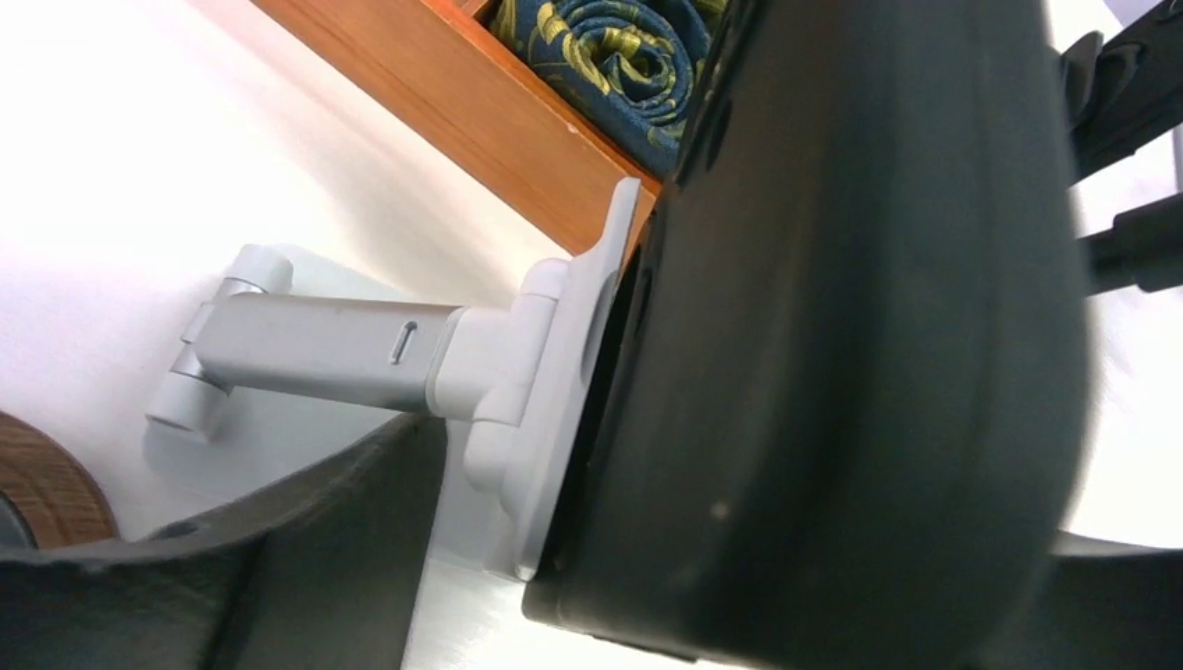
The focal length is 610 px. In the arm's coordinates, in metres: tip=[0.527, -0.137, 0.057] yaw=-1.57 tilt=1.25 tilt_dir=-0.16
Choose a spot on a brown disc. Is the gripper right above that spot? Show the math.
Brown disc: pixel (50, 492)
Going straight down, the gripper lands at: (532, 439)
Offset right in the picture ≈ -0.110 m
Offset up in the picture ≈ -0.021 m
Picture right, in the arm's axes = (cos(yaw), sin(yaw)) = (cos(-1.57), sin(-1.57)) = (0.001, -1.000)
Picture up, in the arm's axes = (-sin(yaw), cos(yaw)) = (1.000, 0.001)
Move = offset right × picture right + offset up × picture up = -0.110 × (0.001, -1.000) + (-0.021) × (1.000, 0.001) = (-0.021, 0.110) m
Target = tip + move = (0.527, -0.137) + (-0.021, 0.110) = (0.506, -0.027) m
Distance to move = √((-0.021)² + 0.110²) = 0.112 m
Lined up (within 0.02 m)? 0.112 ≥ 0.02, so no
